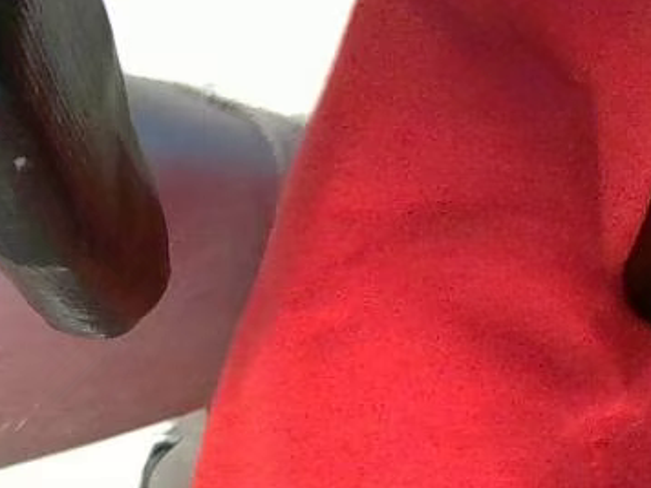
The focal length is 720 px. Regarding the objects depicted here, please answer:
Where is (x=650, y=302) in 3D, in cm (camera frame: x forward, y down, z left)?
(8.4, 0.7, -3.9)

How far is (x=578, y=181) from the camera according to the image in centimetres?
8.8

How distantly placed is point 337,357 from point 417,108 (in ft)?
0.10

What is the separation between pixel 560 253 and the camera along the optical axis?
0.285 feet

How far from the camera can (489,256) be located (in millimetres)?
86

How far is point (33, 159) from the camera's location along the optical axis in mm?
62

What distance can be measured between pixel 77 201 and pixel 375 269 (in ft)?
0.12

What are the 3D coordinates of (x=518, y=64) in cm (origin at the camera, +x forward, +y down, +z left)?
(9.0, -2.2, -2.4)

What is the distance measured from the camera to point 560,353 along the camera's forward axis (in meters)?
0.08

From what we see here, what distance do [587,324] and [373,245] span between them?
2.8cm

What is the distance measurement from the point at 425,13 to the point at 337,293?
37mm

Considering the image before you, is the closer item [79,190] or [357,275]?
[79,190]

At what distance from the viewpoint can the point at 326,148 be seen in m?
0.10

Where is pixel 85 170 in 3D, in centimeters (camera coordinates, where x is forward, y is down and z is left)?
(6.8, -0.7, 2.2)

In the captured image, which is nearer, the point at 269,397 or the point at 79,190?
the point at 79,190

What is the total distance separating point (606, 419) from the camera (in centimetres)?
8.3

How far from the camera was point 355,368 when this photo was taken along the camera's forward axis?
86mm

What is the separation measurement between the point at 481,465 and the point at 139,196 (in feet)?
0.16

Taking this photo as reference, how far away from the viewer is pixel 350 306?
0.294 feet
